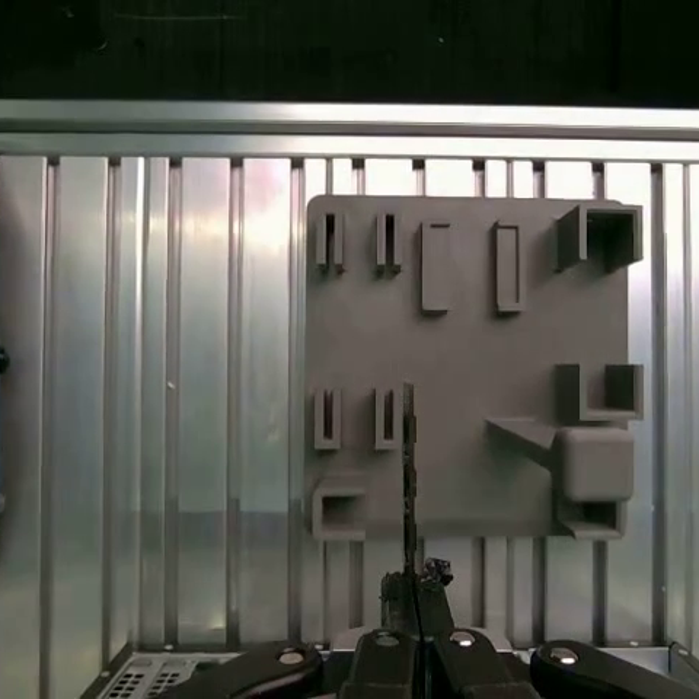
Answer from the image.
Query: Can the hand, opened 40 centimeters, get around the grey parts tray seen at (485, 302)?
Result: yes
Query: What's the distance to the grey parts tray seen at (485, 302) from the camera position? Report lengths in centimeters.
Result: about 37.0 centimeters
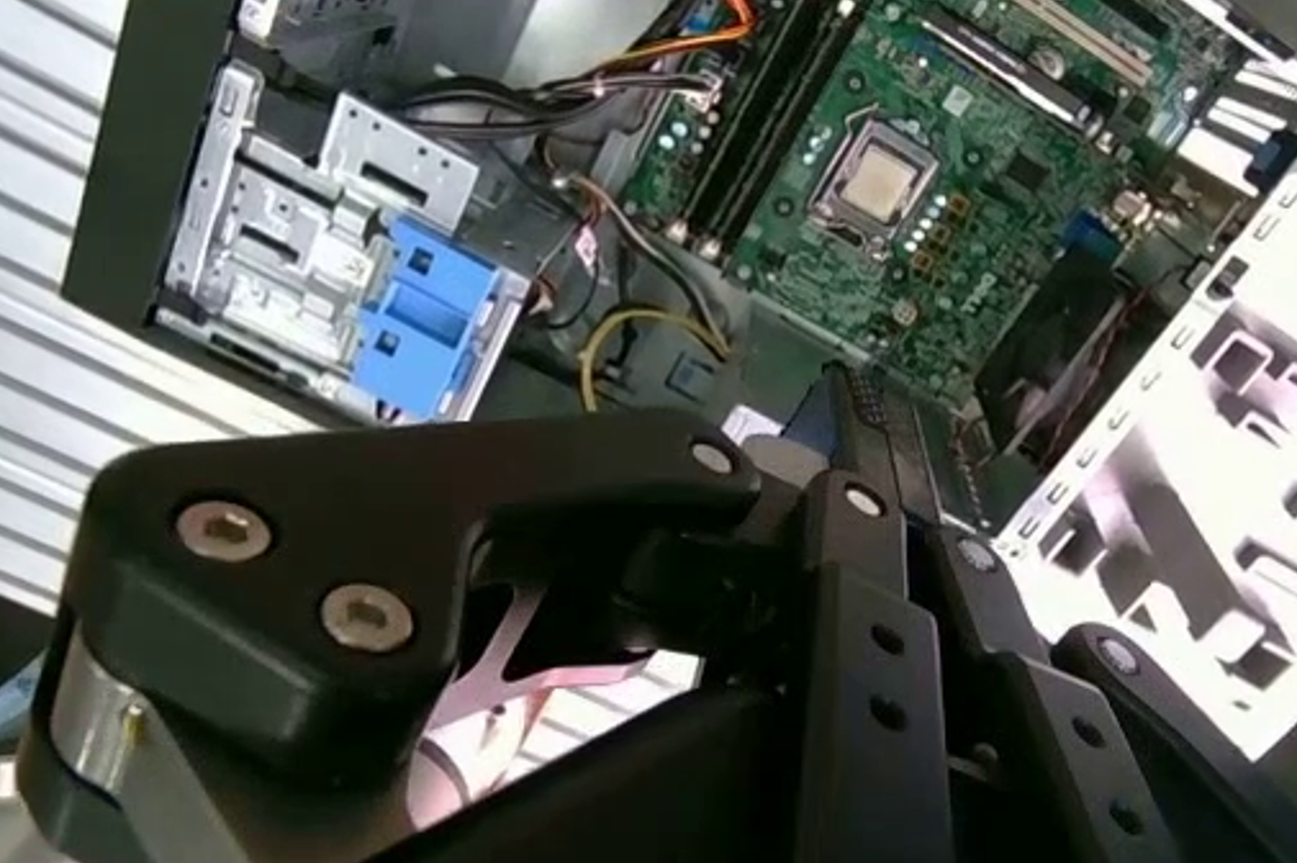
Query: Can the hand, opened 10 centimeters, get around the CPU socket seen at (879, 175)?
Result: yes
Query: What's the distance to the CPU socket seen at (879, 175) from the camera position? Report lengths in centimeters.
Result: about 54.9 centimeters
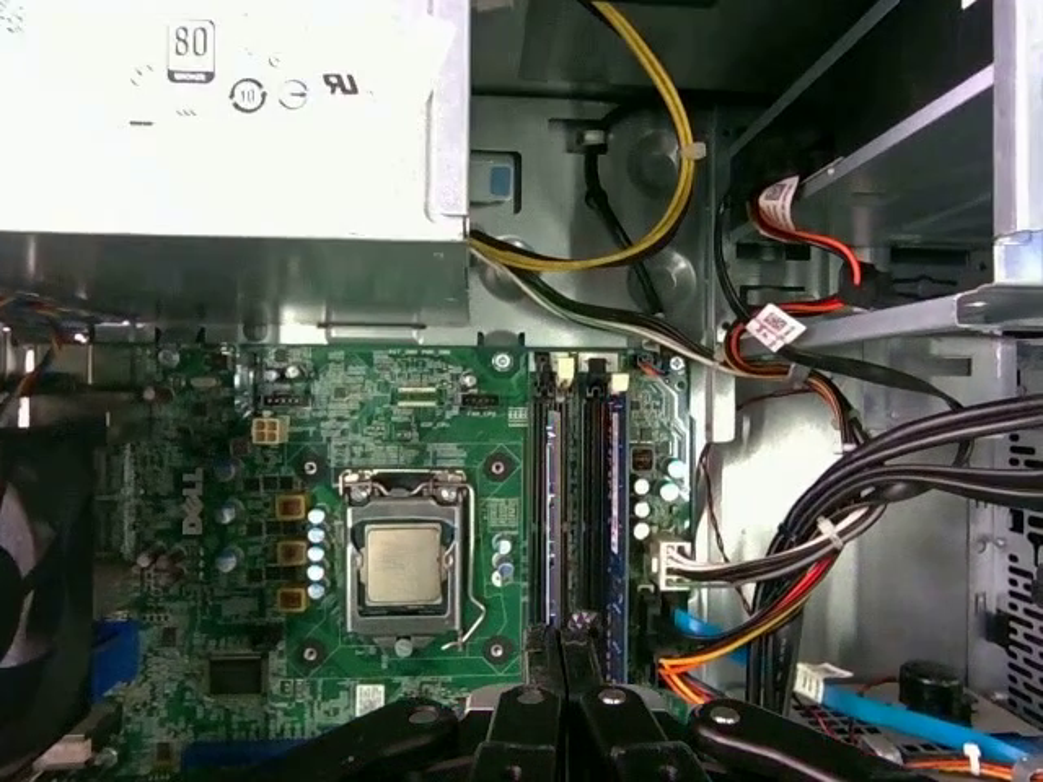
Query: What's the distance to the motherboard seen at (338, 533) from the camera position? Report lengths in centimeters.
Result: about 25.7 centimeters
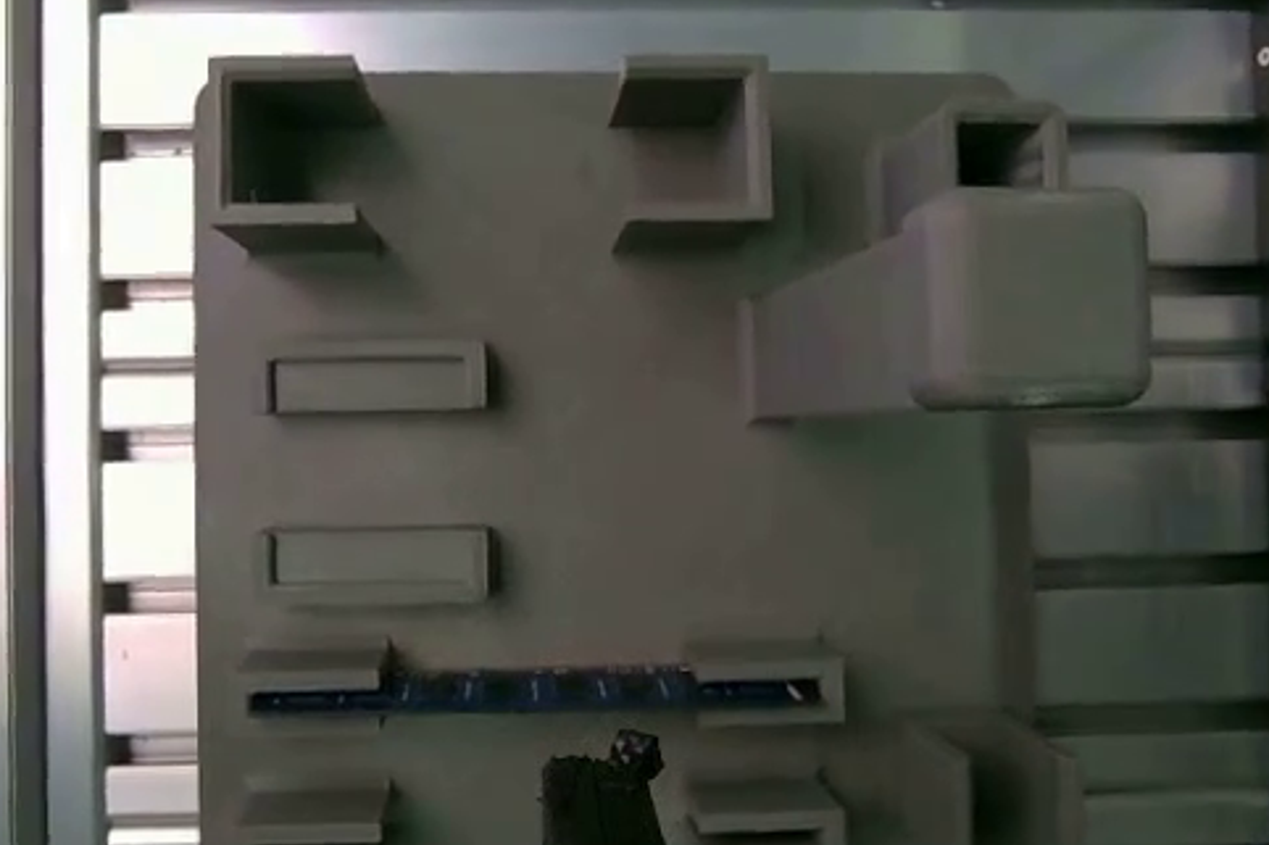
Query: What's the distance to the grey parts tray seen at (543, 332) from the camera position? Report lengths in centimeters.
Result: about 27.0 centimeters
